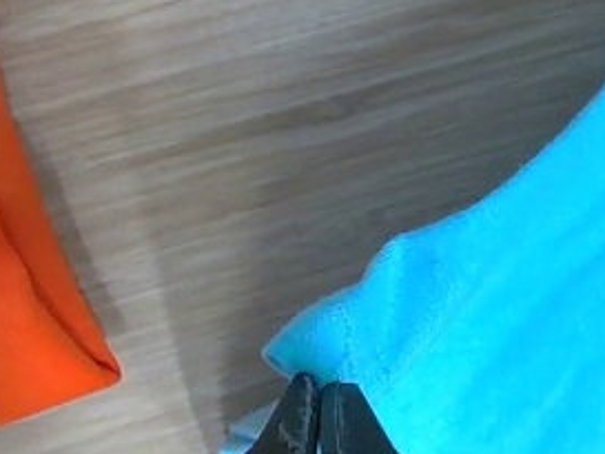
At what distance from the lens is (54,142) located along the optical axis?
0.734 feet

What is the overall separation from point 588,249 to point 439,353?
0.054 meters

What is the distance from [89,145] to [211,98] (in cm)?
3.3

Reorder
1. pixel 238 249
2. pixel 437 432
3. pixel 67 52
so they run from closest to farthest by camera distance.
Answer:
pixel 67 52
pixel 238 249
pixel 437 432

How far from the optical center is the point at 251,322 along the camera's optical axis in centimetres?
24.7

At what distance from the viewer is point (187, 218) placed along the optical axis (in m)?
0.235

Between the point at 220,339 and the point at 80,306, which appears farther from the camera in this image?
the point at 220,339

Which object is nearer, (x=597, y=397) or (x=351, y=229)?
(x=351, y=229)

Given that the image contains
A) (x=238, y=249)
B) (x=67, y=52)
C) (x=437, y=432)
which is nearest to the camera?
(x=67, y=52)

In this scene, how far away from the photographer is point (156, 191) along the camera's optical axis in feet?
0.759

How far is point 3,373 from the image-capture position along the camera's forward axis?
0.687 feet

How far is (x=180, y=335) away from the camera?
244 mm

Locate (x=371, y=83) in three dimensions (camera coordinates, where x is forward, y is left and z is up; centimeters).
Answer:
(23.2, -1.8, 3.8)

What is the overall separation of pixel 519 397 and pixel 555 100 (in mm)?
92

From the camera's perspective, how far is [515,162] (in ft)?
0.806

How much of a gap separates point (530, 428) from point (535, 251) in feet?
0.201

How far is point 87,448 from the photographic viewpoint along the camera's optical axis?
0.817 ft

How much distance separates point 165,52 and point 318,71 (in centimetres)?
3.9

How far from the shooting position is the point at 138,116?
22.5 centimetres

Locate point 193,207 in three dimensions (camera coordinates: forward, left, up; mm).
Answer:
(234, 29, 5)

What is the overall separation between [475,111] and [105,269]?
0.109 metres

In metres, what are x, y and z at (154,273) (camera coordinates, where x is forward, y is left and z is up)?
(0.238, 0.040, -0.013)
